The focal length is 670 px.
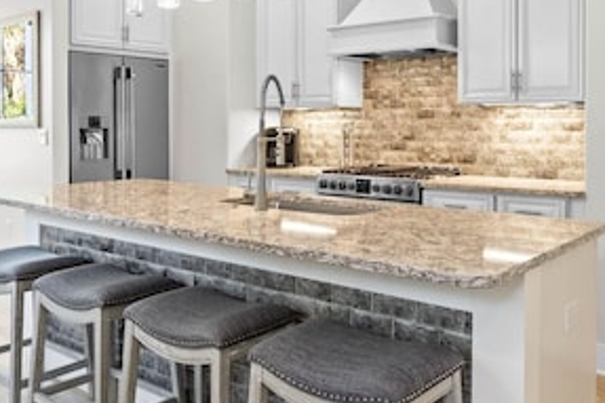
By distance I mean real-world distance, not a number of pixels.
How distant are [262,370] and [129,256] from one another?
1.25 meters

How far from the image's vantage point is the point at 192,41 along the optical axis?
5.36m

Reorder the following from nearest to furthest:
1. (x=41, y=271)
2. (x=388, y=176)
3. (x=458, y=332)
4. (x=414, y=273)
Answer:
(x=414, y=273) → (x=458, y=332) → (x=41, y=271) → (x=388, y=176)

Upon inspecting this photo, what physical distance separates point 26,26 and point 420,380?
13.4ft

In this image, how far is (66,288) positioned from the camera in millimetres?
2466

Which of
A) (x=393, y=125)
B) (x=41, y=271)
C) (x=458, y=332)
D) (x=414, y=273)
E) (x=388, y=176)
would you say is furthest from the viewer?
(x=393, y=125)

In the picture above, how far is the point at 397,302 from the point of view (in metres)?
2.05

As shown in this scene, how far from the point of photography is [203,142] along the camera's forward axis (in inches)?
212

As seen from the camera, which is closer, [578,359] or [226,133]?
[578,359]

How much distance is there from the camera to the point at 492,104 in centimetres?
411

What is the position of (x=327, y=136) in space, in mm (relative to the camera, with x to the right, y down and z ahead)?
(201, -536, 5375)

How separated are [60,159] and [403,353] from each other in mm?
3509

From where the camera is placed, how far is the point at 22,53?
4744mm

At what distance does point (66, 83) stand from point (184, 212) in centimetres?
261

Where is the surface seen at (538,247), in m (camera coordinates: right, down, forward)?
(0.64, 0.12, 1.85)

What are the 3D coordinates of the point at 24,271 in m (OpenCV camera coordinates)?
(-1.13, 0.27, 2.75)

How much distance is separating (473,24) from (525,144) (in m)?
0.86

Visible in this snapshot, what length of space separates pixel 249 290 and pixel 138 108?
315 cm

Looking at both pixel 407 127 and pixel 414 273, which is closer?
pixel 414 273

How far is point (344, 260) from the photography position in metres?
1.74

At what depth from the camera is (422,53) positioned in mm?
4624

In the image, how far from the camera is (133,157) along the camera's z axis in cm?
519
